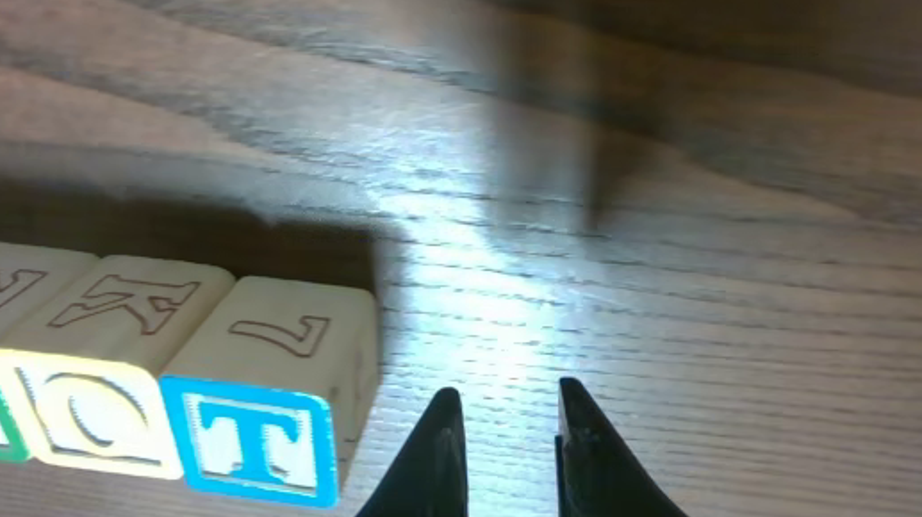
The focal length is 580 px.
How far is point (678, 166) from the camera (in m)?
0.103
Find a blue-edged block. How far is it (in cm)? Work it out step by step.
Pixel: (254, 432)
Edges: (174, 431), (334, 453)
Apparent size = sqrt((334 - 174)^2 + (453 - 431)^2) = 162 px
Actual size ≈ 3.0 cm
Distance = focal length * actual size / apparent size = 580 * 3.0 / 162 = 10.7 cm
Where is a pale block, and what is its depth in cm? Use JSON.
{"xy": [82, 355], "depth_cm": 9.7}
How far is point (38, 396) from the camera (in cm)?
10.3
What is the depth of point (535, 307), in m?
0.120
